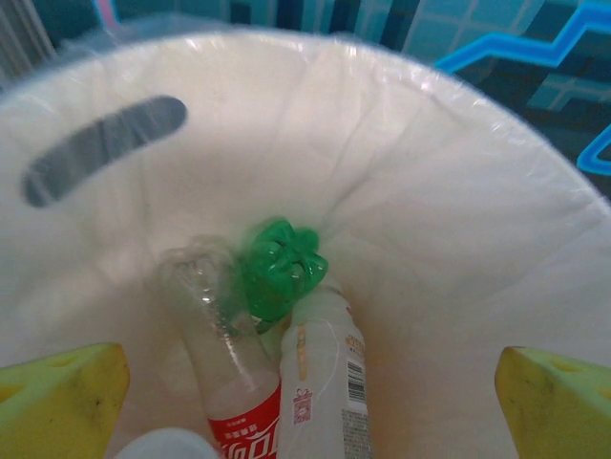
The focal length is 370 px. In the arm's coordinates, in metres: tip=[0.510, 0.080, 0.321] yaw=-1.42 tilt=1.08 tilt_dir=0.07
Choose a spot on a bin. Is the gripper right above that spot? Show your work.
Bin: pixel (458, 239)
Where the gripper would land: (265, 441)
Offset right in the image ≈ 0.095 m
Offset up in the image ≈ 0.092 m
Image right, in the arm's axes = (cos(yaw), sin(yaw)) = (cos(-1.42), sin(-1.42)) = (0.150, -0.989)
Image up, in the arm's axes = (-sin(yaw), cos(yaw)) = (0.989, 0.150)
Move = offset right × image right + offset up × image up = 0.095 × (0.150, -0.989) + 0.092 × (0.989, 0.150) = (0.105, -0.080) m
Goal = tip + move = (0.510, 0.080) + (0.105, -0.080) = (0.615, 0.000) m
Distance to move = √(0.105² + (-0.080)²) = 0.132 m
Lined up (within 0.02 m)? 0.132 ≥ 0.02, so no
